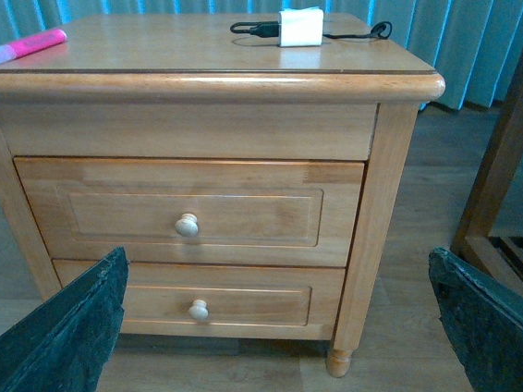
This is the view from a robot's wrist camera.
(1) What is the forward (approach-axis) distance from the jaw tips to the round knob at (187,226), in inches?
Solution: 9.6
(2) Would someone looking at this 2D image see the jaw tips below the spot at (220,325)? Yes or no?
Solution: No
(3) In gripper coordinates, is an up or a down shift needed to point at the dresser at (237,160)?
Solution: down
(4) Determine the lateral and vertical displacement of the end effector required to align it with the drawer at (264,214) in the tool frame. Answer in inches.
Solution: right by 0.7 and down by 6.8
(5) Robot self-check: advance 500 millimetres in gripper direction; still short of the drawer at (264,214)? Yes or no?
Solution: No
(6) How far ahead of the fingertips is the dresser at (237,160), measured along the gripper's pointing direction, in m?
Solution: 0.261
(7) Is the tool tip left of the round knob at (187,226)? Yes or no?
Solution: No
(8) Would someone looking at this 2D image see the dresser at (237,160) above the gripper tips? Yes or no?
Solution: Yes
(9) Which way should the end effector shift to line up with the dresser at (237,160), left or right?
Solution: left
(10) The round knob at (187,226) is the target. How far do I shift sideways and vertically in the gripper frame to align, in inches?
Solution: left by 2.7 and down by 7.1
